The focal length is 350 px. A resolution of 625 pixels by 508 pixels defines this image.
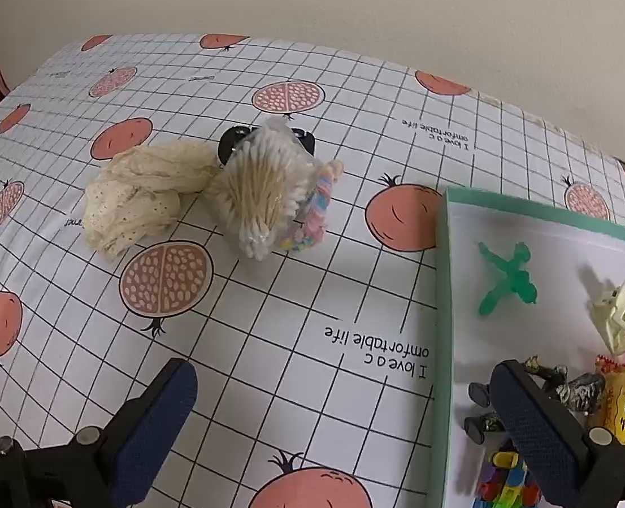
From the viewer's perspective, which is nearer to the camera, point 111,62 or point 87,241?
point 87,241

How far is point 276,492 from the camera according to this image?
16.3 cm

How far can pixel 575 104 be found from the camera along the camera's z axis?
0.336 metres

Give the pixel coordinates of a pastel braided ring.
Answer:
(317, 208)

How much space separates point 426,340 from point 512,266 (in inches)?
3.26

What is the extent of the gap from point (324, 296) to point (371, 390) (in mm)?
67

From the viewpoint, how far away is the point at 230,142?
256 mm

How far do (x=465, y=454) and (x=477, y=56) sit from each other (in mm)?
439

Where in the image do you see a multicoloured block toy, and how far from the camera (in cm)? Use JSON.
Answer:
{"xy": [503, 491], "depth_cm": 13.0}

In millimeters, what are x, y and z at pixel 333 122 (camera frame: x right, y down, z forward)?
(18, -123, 308)

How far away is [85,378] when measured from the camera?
19.2 cm

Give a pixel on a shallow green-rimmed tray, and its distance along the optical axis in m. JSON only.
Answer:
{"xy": [441, 304], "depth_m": 0.204}

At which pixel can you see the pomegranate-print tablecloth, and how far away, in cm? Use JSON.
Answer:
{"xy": [230, 327], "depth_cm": 21.3}

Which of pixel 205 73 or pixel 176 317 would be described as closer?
pixel 176 317

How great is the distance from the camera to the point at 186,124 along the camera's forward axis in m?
0.311

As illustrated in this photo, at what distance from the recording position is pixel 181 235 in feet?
0.809

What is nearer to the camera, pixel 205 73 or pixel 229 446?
pixel 229 446

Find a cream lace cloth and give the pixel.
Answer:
(139, 197)

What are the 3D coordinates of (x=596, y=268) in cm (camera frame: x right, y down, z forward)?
(24.6, 1.1, 22.8)

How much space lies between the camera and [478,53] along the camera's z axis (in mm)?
354

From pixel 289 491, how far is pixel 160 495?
80 mm

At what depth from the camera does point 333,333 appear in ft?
0.692
